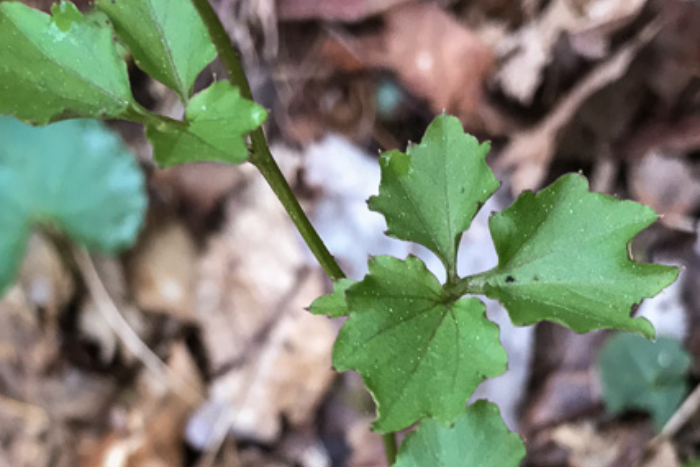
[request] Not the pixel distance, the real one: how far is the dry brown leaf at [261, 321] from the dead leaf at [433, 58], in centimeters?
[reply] About 6 cm.
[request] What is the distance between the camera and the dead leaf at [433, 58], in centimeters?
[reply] Looks like 24 cm.
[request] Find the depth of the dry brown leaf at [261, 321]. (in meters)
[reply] Approximately 0.25 m.
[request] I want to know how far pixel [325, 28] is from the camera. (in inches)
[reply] It's 10 in away.
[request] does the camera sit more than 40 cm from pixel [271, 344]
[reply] No.
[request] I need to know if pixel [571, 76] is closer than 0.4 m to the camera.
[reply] Yes.
